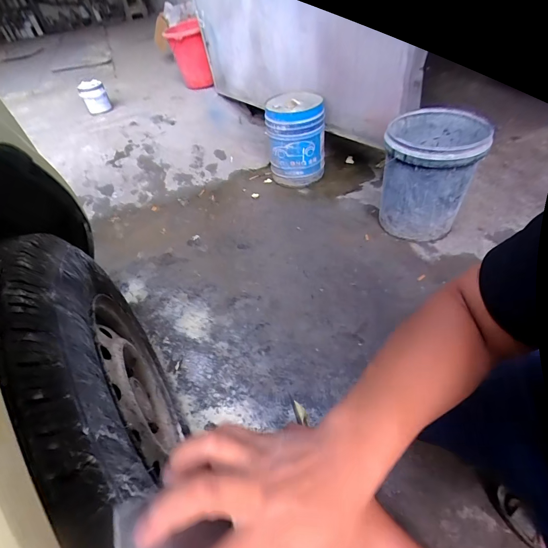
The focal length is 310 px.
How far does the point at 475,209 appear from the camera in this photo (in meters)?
1.269

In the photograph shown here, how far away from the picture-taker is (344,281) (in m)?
1.094

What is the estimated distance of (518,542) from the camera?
1.917 ft

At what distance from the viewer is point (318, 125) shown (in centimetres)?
137.8

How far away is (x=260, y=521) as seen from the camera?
19.0cm

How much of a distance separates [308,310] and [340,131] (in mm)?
937

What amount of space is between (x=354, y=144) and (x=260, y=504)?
1.786m

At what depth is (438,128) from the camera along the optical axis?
45.49 inches

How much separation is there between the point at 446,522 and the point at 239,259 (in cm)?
94.9

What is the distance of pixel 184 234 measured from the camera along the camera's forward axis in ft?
4.681

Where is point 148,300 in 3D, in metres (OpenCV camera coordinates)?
(-0.449, 0.095, 1.124)

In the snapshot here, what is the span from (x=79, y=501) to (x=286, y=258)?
39.32 inches

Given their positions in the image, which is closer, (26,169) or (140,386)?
(26,169)

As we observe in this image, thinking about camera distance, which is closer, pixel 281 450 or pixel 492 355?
pixel 281 450

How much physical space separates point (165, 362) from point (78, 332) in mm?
641

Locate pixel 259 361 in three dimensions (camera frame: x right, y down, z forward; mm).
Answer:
(-41, 251, 900)

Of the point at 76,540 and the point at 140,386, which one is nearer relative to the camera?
the point at 76,540

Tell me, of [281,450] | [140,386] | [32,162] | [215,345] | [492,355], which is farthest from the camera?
[215,345]

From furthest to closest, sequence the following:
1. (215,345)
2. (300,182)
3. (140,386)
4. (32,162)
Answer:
(300,182) > (215,345) > (140,386) > (32,162)

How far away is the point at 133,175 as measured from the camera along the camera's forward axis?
1722 mm

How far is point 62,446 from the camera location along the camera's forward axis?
0.250 metres

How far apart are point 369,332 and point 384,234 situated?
0.478 metres

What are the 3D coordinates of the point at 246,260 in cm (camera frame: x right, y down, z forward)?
(-10.9, -5.2, 122.5)
